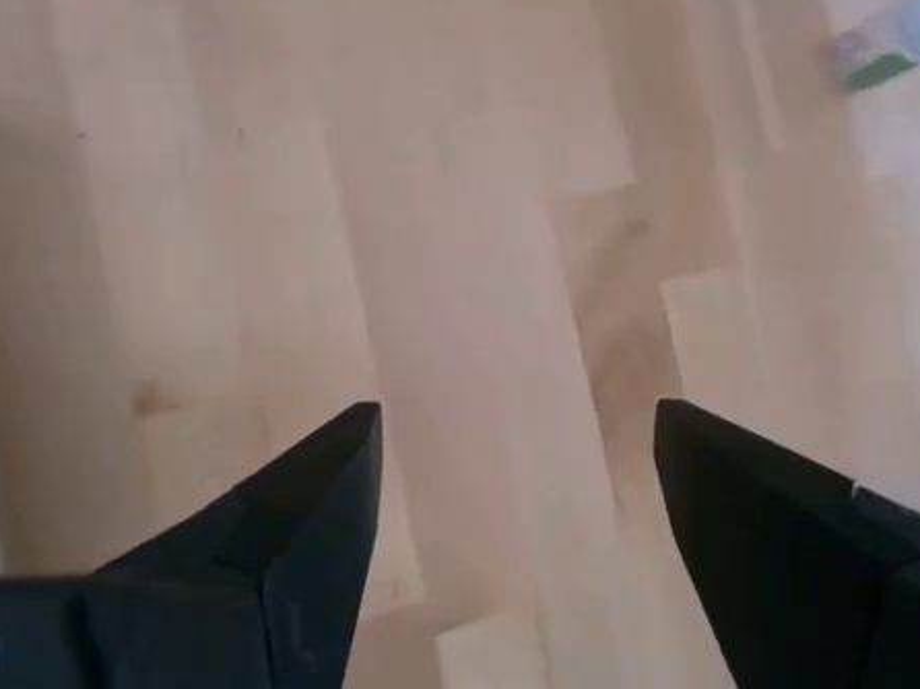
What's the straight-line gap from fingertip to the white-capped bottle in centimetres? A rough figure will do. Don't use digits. thirty-three centimetres
